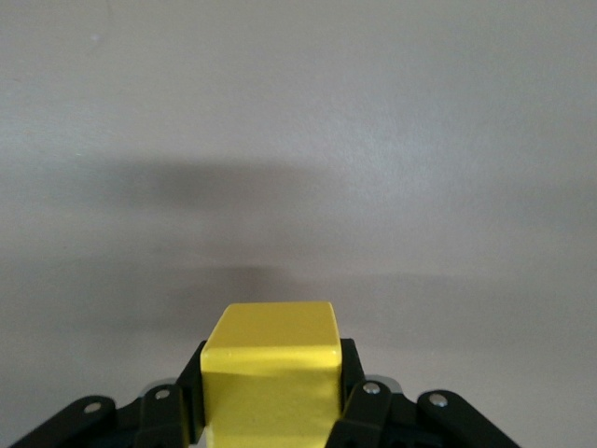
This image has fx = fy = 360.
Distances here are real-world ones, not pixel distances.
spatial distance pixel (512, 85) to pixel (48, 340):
0.364m
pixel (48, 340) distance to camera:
0.256m
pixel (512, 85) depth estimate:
0.233m
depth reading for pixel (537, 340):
0.259m
